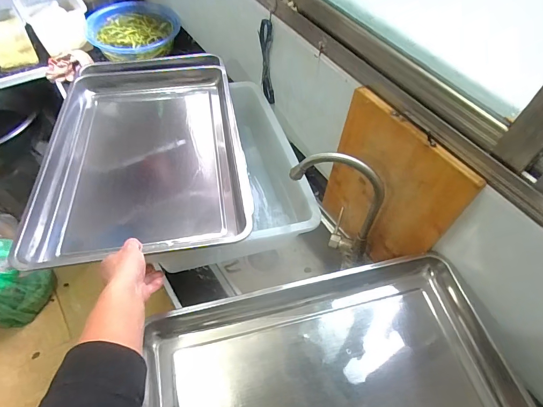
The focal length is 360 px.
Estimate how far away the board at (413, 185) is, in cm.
73.3
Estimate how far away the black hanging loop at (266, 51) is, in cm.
86.6
